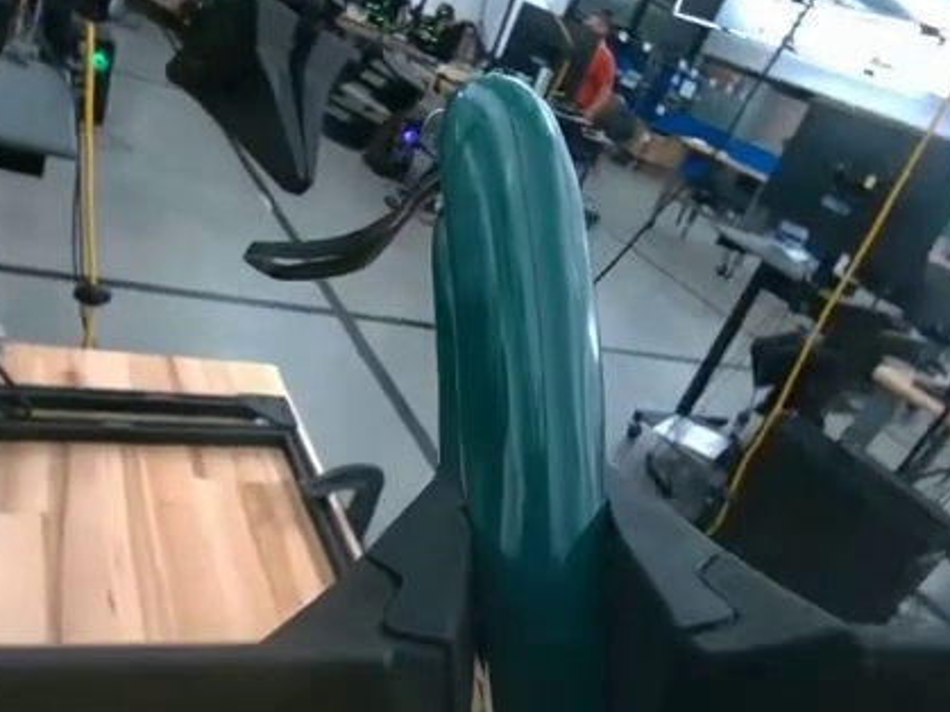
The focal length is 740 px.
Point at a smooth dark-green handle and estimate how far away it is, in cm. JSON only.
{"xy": [513, 293], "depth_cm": 8.8}
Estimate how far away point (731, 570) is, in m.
0.071
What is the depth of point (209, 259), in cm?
332.5
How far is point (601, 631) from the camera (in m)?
0.084
